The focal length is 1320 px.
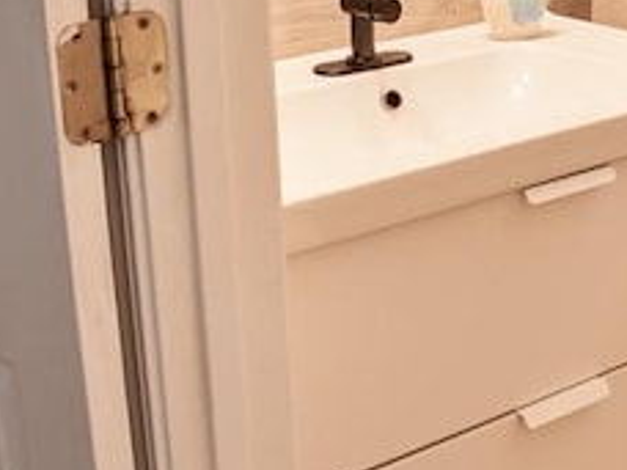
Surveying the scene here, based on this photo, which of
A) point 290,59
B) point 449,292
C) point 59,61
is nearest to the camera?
point 59,61

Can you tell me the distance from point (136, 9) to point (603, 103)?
870mm

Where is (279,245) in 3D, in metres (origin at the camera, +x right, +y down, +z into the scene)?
(-0.03, 0.01, 1.08)

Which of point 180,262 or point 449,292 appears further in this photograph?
point 449,292

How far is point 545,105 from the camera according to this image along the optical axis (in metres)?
1.85

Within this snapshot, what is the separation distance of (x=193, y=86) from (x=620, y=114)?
29.1 inches

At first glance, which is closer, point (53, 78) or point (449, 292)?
point (53, 78)

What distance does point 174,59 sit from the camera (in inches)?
38.4

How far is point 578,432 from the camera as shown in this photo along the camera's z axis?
1.70 m

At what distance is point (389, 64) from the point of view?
1822 mm

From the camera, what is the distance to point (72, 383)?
1036 mm

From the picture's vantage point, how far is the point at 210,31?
986 millimetres

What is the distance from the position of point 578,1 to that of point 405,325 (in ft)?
3.02

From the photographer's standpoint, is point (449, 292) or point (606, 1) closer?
point (449, 292)

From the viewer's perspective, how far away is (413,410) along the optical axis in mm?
1518

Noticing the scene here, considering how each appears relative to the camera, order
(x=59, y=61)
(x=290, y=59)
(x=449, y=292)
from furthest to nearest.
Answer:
(x=290, y=59)
(x=449, y=292)
(x=59, y=61)

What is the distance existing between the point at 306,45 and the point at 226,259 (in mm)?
907

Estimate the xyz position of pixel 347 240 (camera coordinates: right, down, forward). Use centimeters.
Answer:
(4, 1, 140)

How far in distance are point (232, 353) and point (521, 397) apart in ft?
2.08

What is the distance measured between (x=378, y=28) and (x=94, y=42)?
1058mm

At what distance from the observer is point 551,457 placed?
168 centimetres

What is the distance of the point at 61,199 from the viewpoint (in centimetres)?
97

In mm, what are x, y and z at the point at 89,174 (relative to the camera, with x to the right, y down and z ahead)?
(-159, -44, 975)
